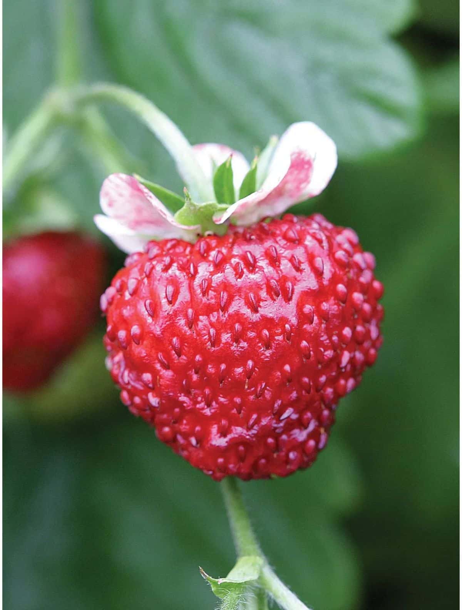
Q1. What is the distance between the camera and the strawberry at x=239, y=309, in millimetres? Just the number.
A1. 72

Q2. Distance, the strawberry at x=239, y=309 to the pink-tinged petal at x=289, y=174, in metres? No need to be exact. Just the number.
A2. 0.01

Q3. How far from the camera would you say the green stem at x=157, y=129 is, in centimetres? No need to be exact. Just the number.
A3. 8

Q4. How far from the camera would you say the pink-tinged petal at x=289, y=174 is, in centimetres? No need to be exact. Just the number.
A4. 8

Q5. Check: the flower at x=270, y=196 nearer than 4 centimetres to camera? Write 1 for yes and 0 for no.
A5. 0

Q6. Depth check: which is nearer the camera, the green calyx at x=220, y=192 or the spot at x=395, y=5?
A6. green calyx at x=220, y=192

